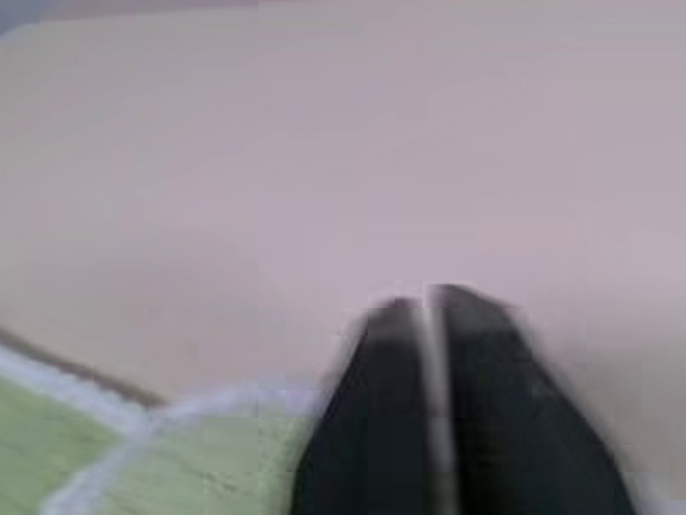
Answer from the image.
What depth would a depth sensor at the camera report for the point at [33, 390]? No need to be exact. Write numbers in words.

twenty-one centimetres

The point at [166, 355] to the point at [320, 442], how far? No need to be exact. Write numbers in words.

sixteen centimetres

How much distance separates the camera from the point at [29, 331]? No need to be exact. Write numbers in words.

twenty-five centimetres

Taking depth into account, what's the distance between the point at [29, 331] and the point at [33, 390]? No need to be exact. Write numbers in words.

four centimetres

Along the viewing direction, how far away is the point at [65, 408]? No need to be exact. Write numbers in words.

twenty centimetres

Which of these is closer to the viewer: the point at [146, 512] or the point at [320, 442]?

the point at [320, 442]

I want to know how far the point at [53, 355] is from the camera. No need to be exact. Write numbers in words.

twenty-three centimetres

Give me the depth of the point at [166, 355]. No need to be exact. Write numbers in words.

twenty-two centimetres

